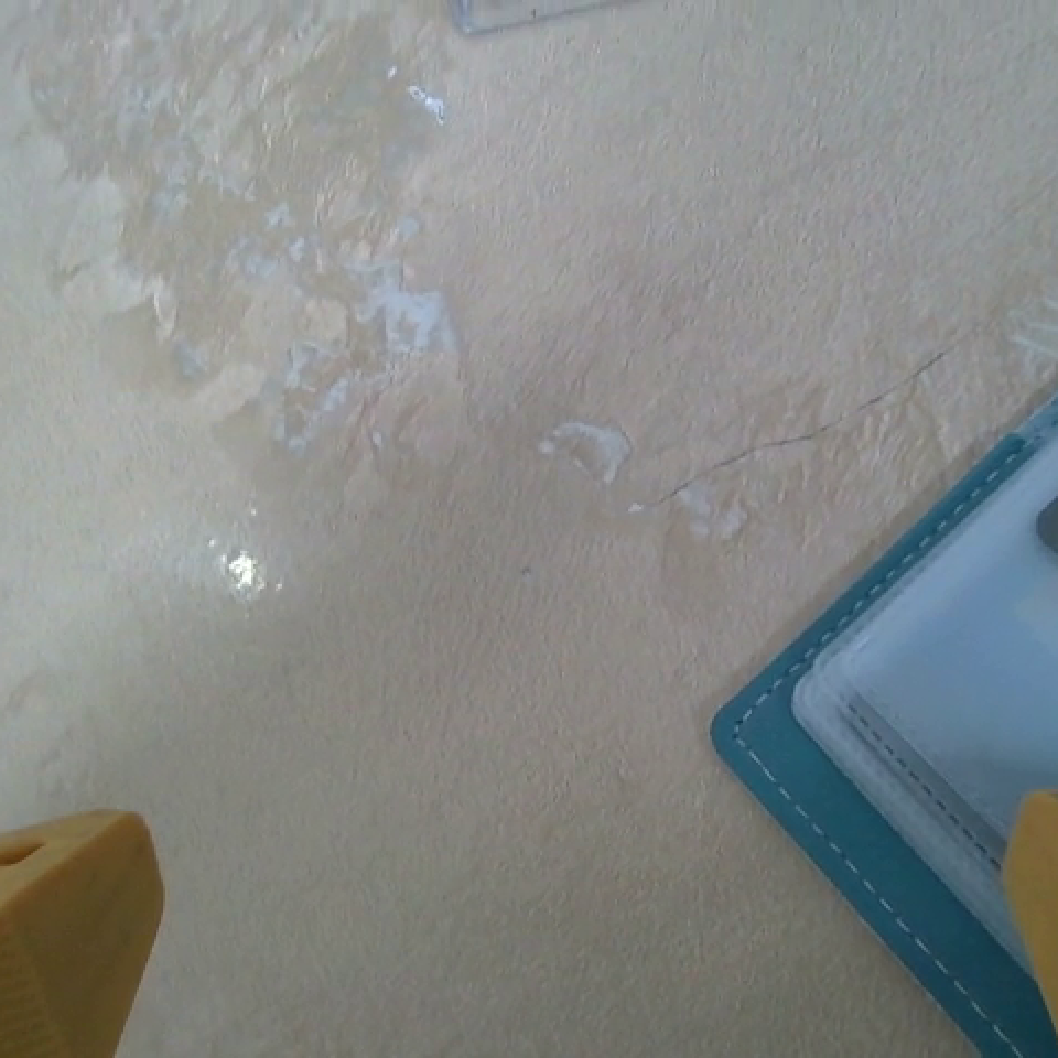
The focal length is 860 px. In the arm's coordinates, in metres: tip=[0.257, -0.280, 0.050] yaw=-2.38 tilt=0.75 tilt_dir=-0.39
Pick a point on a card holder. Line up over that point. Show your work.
Card holder: pixel (1008, 655)
Going straight down, the gripper lands at: (656, 806)
Error right in the image ≈ 0.048 m
Error up in the image ≈ 0.020 m
Image right, in the arm's axes = (cos(yaw), sin(yaw)) = (cos(-2.38), sin(-2.38)) = (-0.724, -0.690)
Image up, in the arm's axes = (-sin(yaw), cos(yaw)) = (0.690, -0.724)
Move = error right · image right + error up · image up = 0.048 · (-0.724, -0.690) + 0.020 · (0.690, -0.724) = (-0.021, -0.048) m
Goal = tip + move = (0.257, -0.280) + (-0.021, -0.048) = (0.236, -0.328) m
Distance to move = √((-0.021)² + (-0.048)²) = 0.052 m
Lined up before the move (within 0.02 m)? 0.052 ≥ 0.02, so no
